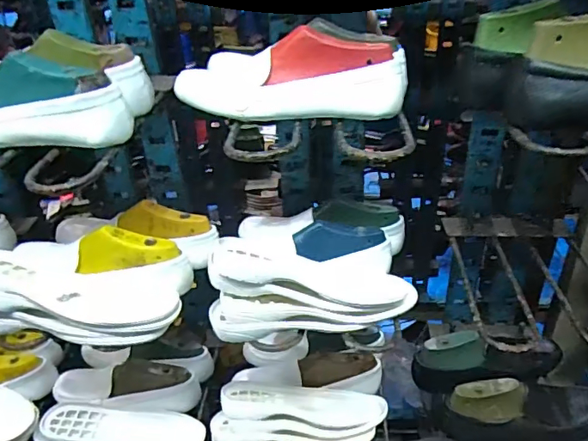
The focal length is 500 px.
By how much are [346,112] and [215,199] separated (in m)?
0.953

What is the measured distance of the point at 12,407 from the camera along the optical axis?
762 millimetres

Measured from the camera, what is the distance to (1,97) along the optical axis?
0.536 meters

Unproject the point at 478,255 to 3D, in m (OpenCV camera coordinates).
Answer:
(0.339, 0.065, 0.904)

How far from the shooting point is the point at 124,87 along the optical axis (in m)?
0.540

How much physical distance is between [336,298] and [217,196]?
89.4 centimetres

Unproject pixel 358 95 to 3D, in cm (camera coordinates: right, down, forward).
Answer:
(6.8, -13.0, 51.9)

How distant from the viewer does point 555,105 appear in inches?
18.70

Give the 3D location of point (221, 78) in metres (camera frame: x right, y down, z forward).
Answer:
(-0.083, -0.162, 0.573)

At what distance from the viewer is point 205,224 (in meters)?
0.728

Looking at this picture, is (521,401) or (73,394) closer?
(521,401)

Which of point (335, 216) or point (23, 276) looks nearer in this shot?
point (23, 276)

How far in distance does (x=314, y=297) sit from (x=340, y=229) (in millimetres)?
112

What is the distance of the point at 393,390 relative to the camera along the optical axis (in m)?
1.598

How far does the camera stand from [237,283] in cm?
57.5

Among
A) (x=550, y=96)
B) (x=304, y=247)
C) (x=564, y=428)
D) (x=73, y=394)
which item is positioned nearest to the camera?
(x=550, y=96)

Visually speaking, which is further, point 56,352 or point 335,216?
point 56,352

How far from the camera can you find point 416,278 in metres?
1.544

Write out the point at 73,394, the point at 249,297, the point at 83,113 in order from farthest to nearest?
the point at 73,394
the point at 249,297
the point at 83,113

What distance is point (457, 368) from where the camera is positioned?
2.643 ft

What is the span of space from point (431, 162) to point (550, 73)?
0.936 meters

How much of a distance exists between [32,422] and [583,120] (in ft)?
2.769

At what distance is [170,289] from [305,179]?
0.983ft
